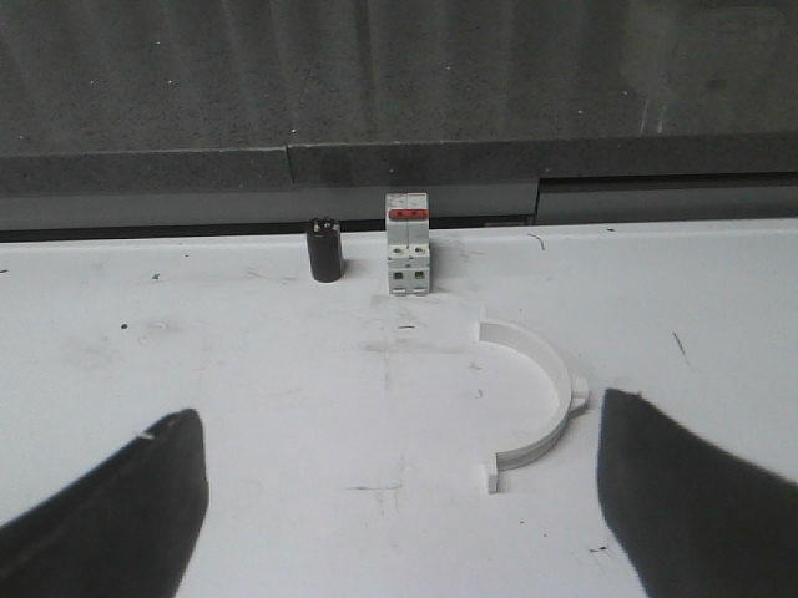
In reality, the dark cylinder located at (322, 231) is 3 centimeters wide.
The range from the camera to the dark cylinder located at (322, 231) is 51 centimeters.
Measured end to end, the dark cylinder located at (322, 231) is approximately 6 centimeters.
